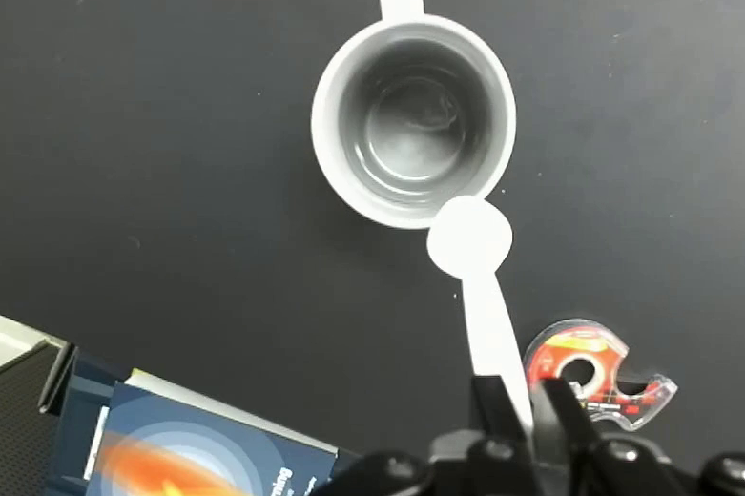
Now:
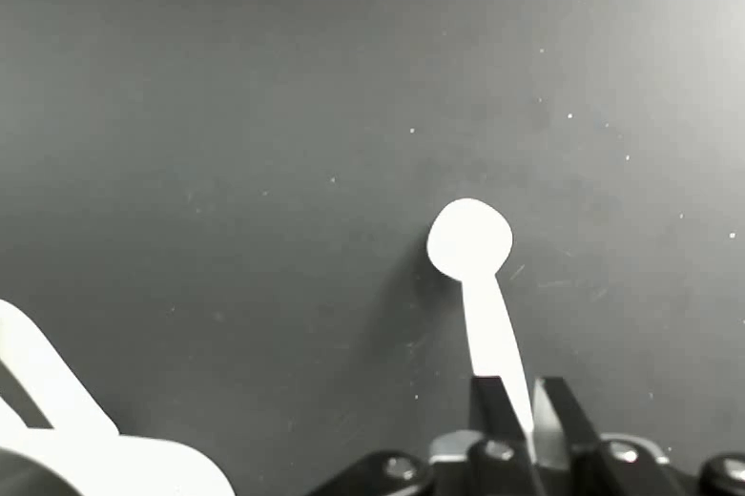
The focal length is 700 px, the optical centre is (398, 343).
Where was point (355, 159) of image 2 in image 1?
out of view
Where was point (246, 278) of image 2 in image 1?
out of view
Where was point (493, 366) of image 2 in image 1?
moved
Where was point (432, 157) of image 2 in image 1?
out of view
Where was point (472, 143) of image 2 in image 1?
out of view
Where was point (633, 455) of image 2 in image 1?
on the gripper
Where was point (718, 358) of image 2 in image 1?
out of view
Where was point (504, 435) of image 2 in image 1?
on the gripper
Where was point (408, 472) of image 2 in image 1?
on the gripper
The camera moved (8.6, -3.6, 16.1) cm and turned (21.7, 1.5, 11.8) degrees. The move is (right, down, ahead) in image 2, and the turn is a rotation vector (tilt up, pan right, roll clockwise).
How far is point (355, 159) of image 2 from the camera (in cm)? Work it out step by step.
In image 1: out of view, so can't triangulate
Depth by eye ≈ 28.8 cm
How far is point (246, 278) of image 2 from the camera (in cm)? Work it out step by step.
In image 1: out of view, so can't triangulate
Depth by eye ≈ 28.4 cm
